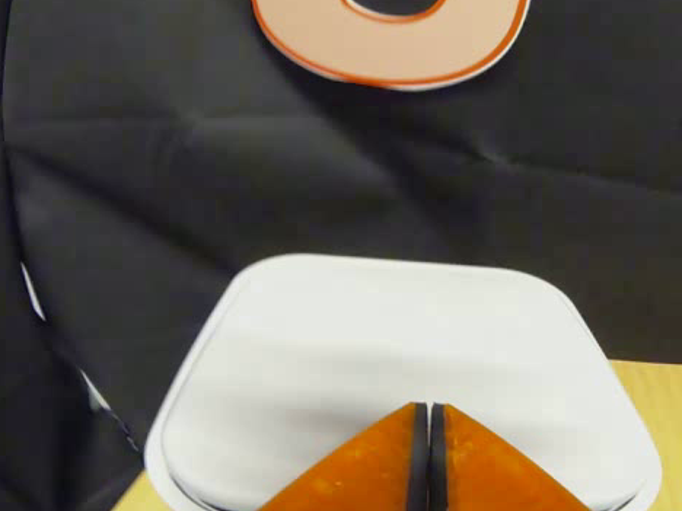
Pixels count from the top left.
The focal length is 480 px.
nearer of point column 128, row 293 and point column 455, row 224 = point column 455, row 224
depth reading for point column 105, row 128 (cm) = 53
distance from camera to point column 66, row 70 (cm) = 48
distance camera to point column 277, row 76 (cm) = 47
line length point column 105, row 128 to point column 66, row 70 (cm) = 11
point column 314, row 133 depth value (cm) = 50
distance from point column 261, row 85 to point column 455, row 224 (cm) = 29
